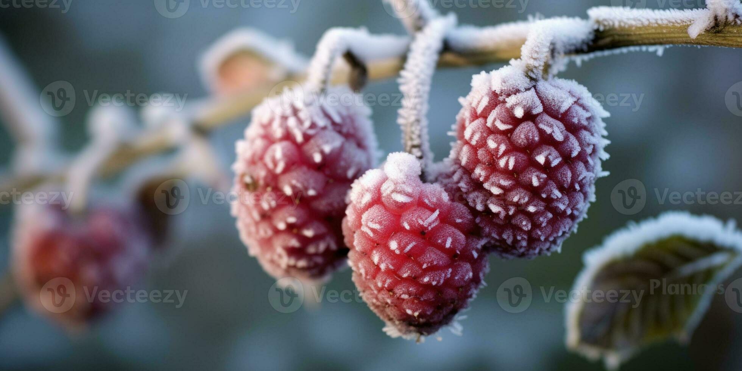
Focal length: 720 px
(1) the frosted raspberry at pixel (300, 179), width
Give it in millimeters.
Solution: That'd be about 14mm.
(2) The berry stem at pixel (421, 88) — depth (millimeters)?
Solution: Depth: 80mm.
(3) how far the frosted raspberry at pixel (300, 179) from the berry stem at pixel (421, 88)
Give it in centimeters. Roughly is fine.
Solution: Around 2cm, point to point.
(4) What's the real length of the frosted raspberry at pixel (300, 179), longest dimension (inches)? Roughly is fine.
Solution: It comes to about 1in.
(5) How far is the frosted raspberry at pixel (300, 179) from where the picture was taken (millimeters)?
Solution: Looks like 85mm.
